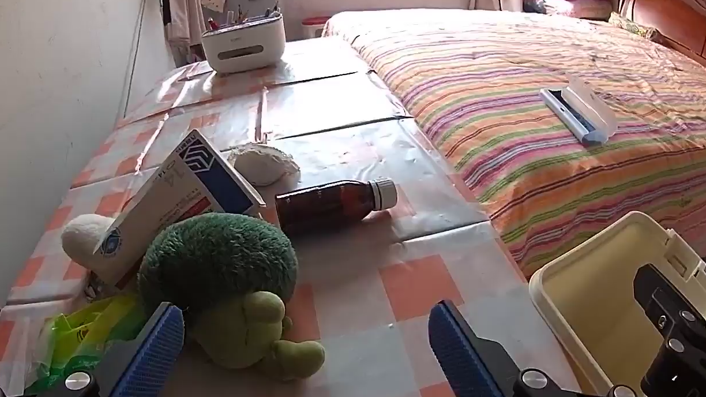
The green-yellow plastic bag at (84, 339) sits 22.0 cm from the camera.
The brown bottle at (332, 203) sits 32.1 cm from the camera.
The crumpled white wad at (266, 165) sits 38.9 cm from the camera.
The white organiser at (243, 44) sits 76.9 cm from the camera.
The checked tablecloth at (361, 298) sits 27.1 cm from the camera.
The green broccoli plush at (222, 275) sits 19.9 cm from the camera.
